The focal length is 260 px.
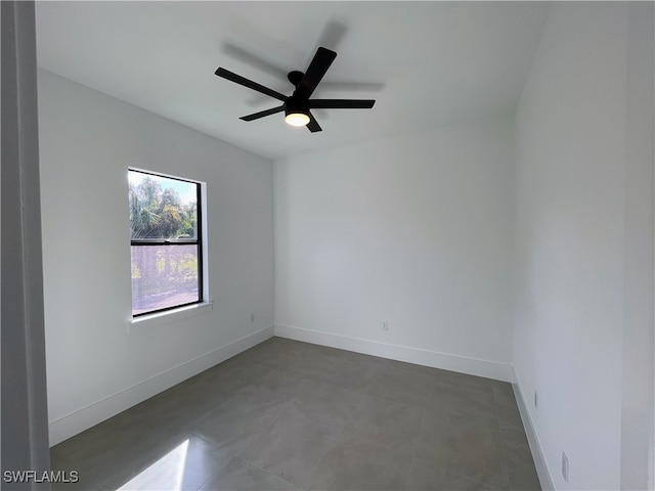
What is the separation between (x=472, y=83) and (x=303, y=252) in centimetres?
272

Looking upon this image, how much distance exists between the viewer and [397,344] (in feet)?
10.4

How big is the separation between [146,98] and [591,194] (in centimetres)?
311

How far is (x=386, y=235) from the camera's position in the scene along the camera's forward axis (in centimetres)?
323

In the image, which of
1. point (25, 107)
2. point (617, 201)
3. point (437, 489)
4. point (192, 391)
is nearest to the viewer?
point (25, 107)

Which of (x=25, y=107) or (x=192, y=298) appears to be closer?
(x=25, y=107)

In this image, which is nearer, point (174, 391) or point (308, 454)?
point (308, 454)

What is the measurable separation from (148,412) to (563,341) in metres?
3.05

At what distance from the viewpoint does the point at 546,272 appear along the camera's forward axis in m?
1.60

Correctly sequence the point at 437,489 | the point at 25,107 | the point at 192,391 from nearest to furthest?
the point at 25,107
the point at 437,489
the point at 192,391

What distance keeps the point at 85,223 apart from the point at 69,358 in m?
1.05

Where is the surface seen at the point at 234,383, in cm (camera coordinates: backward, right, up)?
(-269, -97, -144)

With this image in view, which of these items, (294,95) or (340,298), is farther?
(340,298)

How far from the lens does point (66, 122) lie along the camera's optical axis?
6.41 ft

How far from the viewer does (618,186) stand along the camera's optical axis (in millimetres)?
839

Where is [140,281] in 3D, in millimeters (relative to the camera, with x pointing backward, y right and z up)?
(-2480, -1802, -351)

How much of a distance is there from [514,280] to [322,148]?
2744 mm

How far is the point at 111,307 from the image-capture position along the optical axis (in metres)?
2.21

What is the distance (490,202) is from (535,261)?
41.7 inches

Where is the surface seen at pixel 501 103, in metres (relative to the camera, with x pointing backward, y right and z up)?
(-2.40, 1.63, 1.33)

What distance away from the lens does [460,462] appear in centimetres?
172

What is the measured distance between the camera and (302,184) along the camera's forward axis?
3771mm

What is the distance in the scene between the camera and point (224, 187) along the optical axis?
10.6ft
